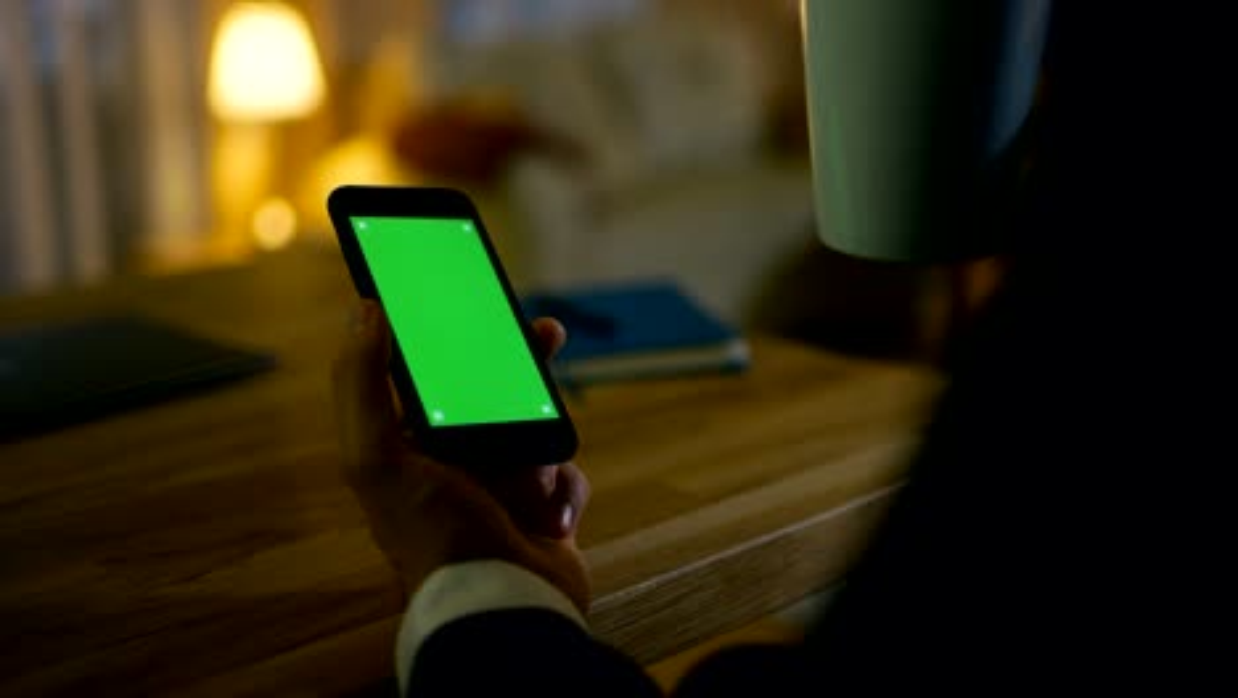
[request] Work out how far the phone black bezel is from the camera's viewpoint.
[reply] 36.8 inches
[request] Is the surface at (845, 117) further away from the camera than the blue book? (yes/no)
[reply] no
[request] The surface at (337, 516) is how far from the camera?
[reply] 39.8 inches
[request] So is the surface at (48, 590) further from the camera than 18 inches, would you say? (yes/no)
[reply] yes
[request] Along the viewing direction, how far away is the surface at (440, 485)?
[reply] 34.2 inches
